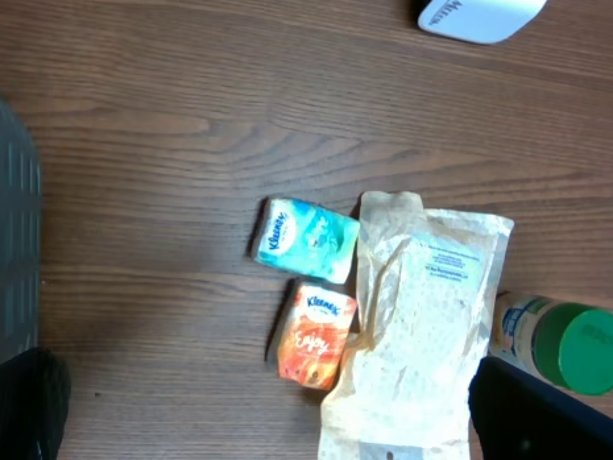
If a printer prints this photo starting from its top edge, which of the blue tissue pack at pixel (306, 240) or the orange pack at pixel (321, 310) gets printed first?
The blue tissue pack

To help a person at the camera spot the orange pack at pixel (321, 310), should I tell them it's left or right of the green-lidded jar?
Left

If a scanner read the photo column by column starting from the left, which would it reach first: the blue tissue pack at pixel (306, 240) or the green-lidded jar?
The blue tissue pack

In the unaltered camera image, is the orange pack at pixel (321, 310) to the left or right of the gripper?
Right

